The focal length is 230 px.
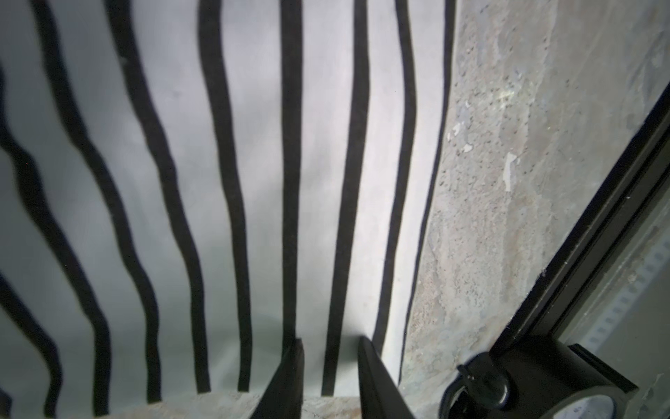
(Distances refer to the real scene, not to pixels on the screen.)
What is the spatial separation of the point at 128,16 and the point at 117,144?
0.126 feet

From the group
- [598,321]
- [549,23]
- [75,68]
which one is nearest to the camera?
[75,68]

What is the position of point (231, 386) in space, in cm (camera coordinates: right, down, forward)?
(-5.7, 9.2, 13.4)

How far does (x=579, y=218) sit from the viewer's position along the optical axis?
171 millimetres

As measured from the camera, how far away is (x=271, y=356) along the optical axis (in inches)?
5.26

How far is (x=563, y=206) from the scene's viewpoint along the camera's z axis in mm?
163

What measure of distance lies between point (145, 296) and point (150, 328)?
0.67 inches

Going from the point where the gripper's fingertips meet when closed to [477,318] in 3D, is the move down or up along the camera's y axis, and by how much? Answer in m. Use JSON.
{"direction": "down", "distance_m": 0.022}

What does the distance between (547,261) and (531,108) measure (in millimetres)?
112

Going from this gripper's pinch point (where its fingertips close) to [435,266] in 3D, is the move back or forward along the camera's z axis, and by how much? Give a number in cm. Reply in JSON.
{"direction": "forward", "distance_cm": 5.4}

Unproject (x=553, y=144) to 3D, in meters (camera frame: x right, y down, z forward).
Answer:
(0.136, -0.040, 0.143)

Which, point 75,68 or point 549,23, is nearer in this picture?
point 75,68

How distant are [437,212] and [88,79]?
0.157 m

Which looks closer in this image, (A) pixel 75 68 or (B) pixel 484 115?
(A) pixel 75 68

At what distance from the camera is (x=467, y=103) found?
0.391 feet

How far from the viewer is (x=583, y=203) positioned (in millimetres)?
167

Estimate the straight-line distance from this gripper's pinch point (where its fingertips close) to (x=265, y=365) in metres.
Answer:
0.063

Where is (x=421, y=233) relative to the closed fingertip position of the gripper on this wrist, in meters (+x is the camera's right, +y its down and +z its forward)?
(0.053, -0.041, 0.042)

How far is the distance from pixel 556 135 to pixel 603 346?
0.239 meters

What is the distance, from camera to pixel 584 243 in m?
0.178

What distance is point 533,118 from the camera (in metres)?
0.133

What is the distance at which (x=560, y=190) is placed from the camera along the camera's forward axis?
0.156m

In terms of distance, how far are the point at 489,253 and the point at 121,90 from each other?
0.668 ft

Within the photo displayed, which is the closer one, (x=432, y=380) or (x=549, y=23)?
(x=549, y=23)

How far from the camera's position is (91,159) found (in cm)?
8.4

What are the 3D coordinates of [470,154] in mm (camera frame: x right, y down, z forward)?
(77, -31, 129)

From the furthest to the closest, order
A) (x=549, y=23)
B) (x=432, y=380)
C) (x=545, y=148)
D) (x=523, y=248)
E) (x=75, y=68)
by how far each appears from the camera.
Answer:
(x=432, y=380), (x=523, y=248), (x=545, y=148), (x=549, y=23), (x=75, y=68)
